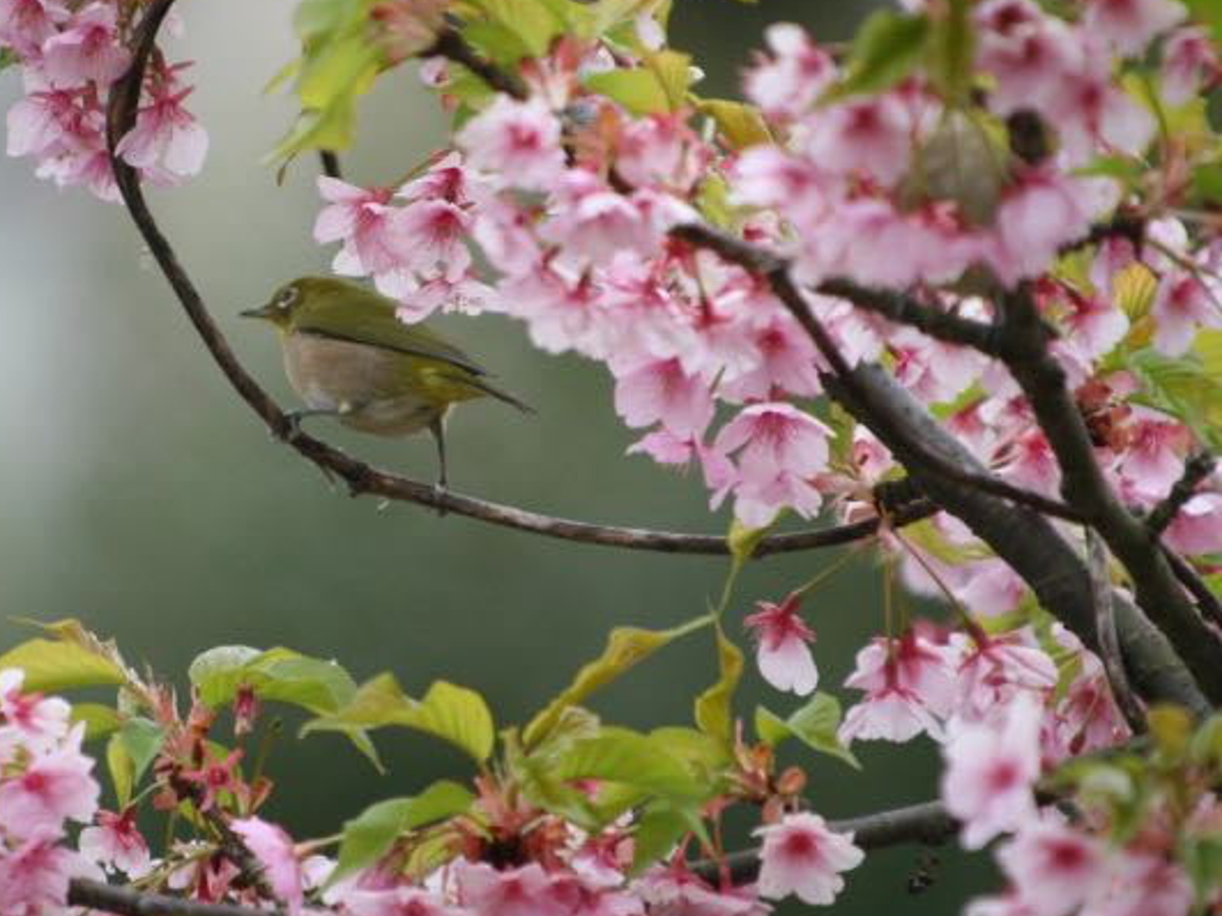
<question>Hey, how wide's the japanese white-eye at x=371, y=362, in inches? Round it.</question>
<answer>roughly 2 in</answer>
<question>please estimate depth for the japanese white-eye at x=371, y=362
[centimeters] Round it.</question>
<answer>Around 119 cm.</answer>
